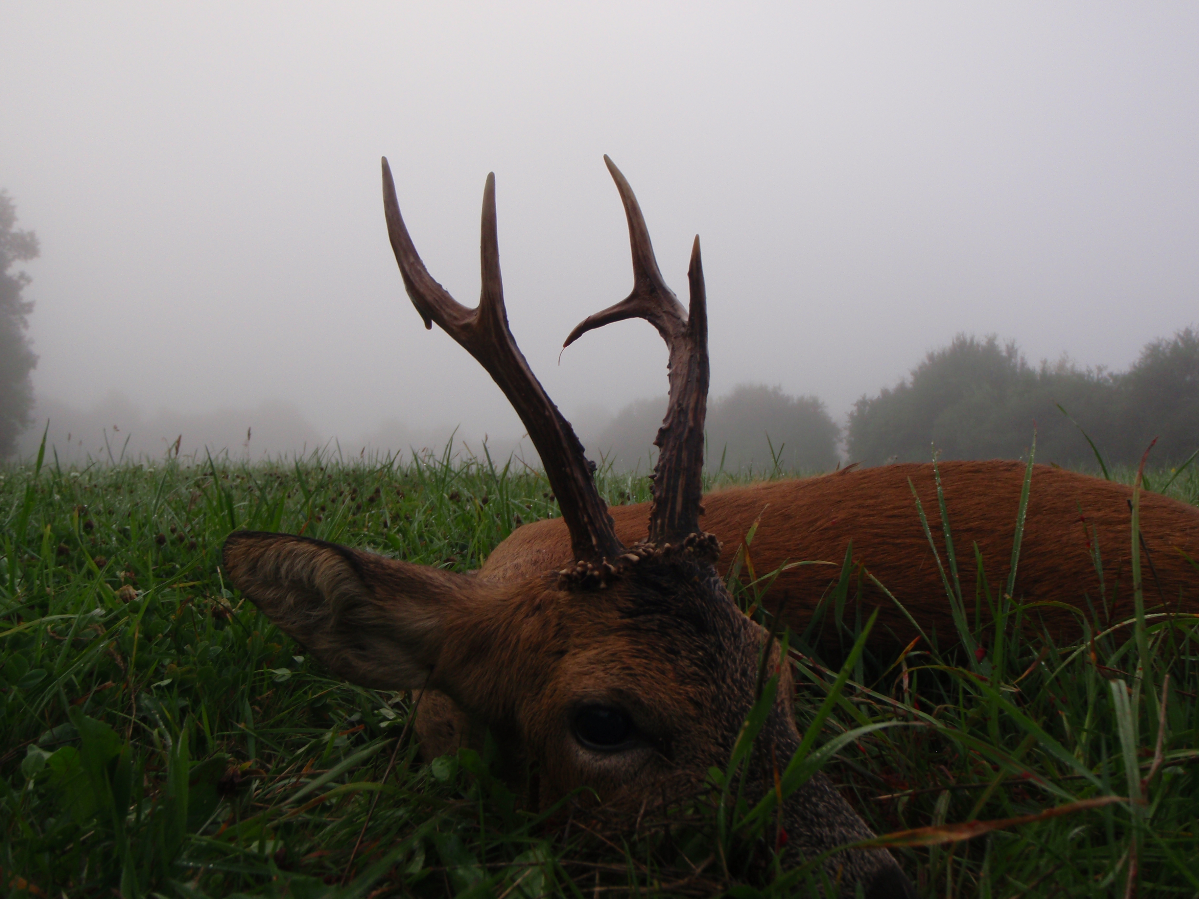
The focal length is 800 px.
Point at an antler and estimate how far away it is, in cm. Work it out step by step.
Location: (508, 373)
Edges: (386, 161), (616, 556)
Size in pixels = sqrt((616 - 386)**2 + (556 - 161)**2) = 457 px
Real size ~ 22.0 cm
Depth = focal length * real size / size in pixels = 800 * 22.0 / 457 = 38.5 cm
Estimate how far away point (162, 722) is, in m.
0.38
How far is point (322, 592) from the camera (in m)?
0.38
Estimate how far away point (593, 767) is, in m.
0.32
